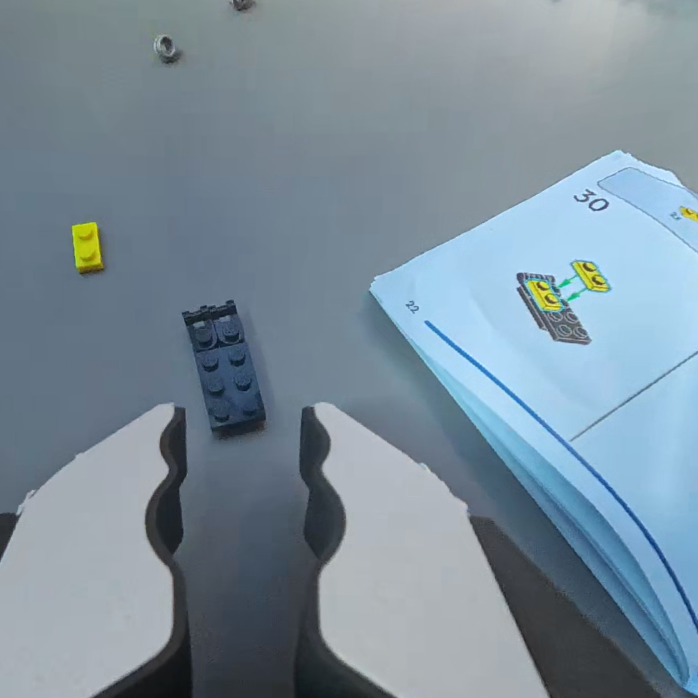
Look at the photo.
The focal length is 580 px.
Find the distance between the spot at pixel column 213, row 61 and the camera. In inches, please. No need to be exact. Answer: about 9 inches
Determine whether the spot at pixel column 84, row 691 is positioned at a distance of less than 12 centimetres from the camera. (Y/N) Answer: Y
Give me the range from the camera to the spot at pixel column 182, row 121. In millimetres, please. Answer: about 213 millimetres
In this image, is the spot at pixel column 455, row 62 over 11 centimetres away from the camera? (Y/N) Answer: Y
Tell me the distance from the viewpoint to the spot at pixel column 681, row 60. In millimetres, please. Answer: about 253 millimetres
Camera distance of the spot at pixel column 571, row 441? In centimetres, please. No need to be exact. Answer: about 15 centimetres
